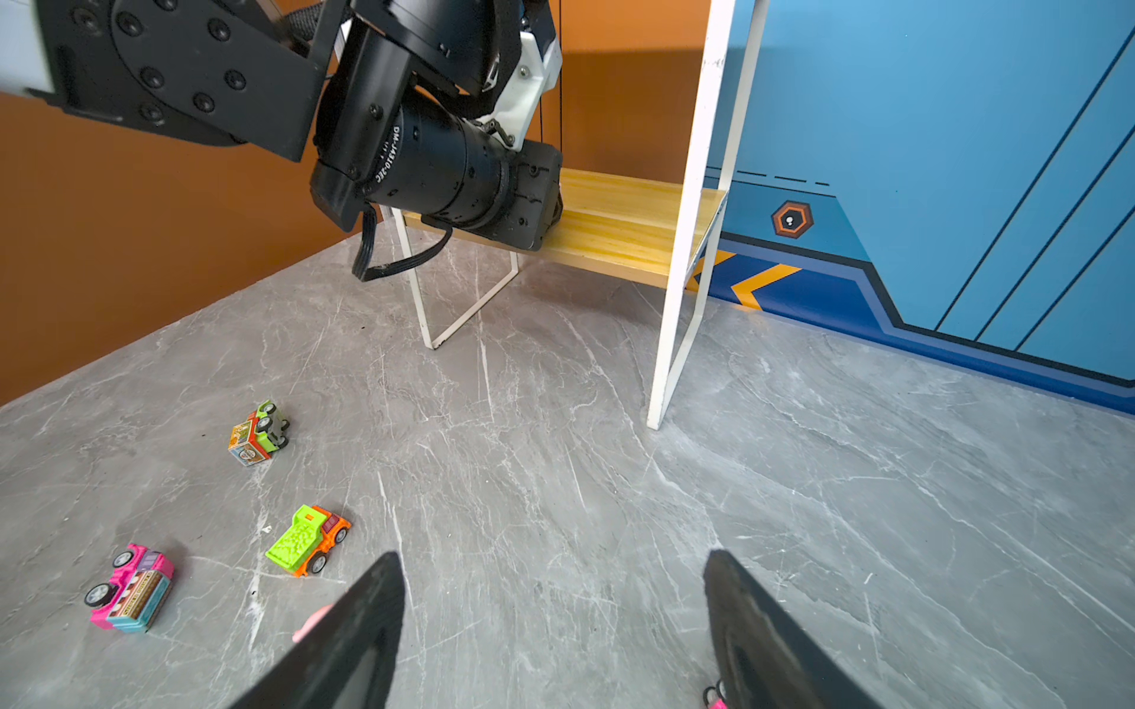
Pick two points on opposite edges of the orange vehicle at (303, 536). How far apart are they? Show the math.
Actual size ≈ 3.3 cm
Edges: (290, 527), (327, 553)
Size in pixels = √((327 − 290)² + (553 − 527)²) = 45 px
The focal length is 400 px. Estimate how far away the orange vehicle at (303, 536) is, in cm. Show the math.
Depth = focal length × actual size ÷ size in pixels = 400 × 3.3 ÷ 45 = 29.3 cm
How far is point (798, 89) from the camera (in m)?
0.44
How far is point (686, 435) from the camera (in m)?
0.39
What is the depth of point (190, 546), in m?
0.32
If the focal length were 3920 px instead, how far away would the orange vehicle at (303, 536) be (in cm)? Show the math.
Depth = focal length × actual size ÷ size in pixels = 3920 × 3.3 ÷ 45 = 287.5 cm
